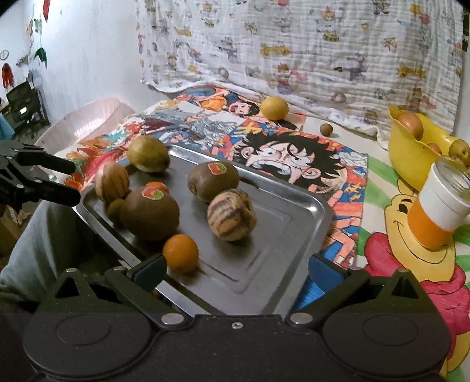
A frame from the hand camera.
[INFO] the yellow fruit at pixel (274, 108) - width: 62 millimetres
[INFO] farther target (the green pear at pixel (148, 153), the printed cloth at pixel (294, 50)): The printed cloth
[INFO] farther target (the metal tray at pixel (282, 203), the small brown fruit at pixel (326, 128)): The small brown fruit
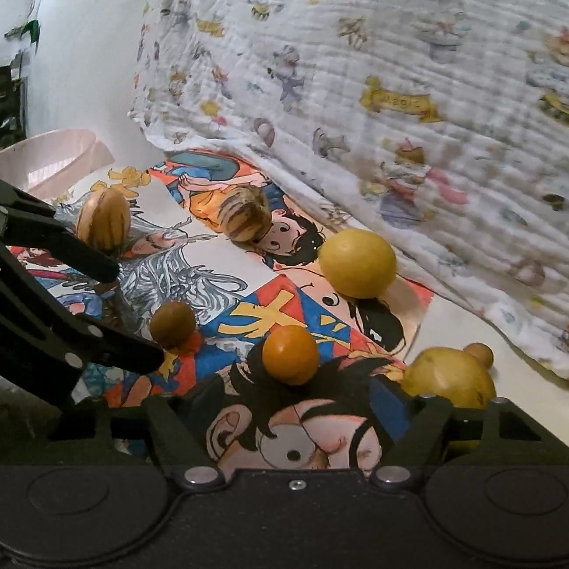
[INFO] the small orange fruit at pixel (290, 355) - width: 35 millimetres
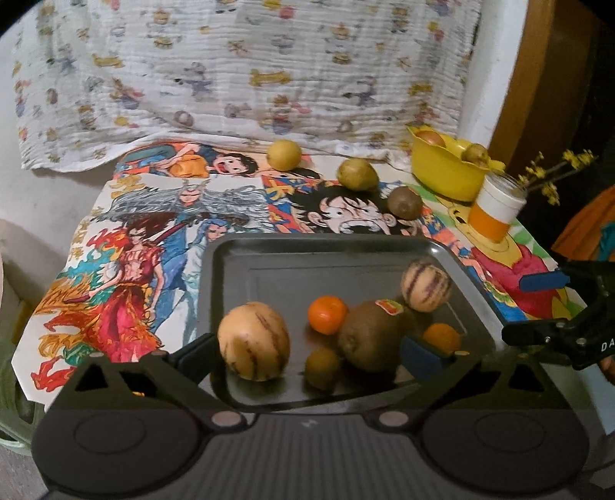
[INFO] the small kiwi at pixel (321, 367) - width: 27 millimetres
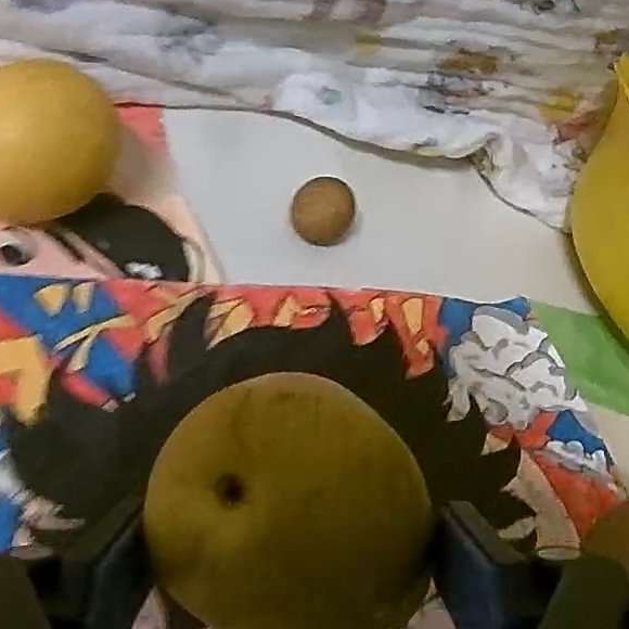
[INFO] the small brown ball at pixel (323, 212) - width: 29 millimetres
